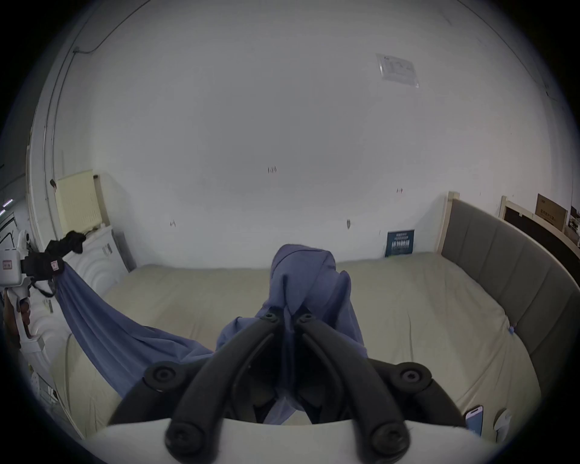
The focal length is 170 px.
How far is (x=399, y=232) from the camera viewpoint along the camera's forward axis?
799 mm

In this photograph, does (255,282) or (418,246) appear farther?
(418,246)

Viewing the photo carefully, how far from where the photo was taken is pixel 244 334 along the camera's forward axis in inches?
2.86

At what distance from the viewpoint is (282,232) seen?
836 mm

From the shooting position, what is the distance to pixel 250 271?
843 mm

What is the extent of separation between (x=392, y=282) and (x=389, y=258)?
20.7 cm

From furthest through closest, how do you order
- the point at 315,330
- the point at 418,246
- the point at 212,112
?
the point at 418,246, the point at 212,112, the point at 315,330

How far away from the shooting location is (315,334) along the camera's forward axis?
0.07 meters

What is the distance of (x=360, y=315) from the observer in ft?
1.66

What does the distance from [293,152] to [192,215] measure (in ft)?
2.01

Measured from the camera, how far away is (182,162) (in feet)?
2.38

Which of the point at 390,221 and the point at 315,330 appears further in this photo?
the point at 390,221

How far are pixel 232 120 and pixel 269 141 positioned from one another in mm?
205

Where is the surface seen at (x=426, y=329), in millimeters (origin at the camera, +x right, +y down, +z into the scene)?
(431, 308, 373)

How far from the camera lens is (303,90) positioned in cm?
57.7

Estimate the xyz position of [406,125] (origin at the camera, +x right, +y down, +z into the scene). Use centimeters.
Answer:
(55.1, -51.0, 58.9)

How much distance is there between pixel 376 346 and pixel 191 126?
1.16m

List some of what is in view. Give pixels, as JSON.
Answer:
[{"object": "phone", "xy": [474, 420]}, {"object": "grey padded headboard", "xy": [501, 266]}]
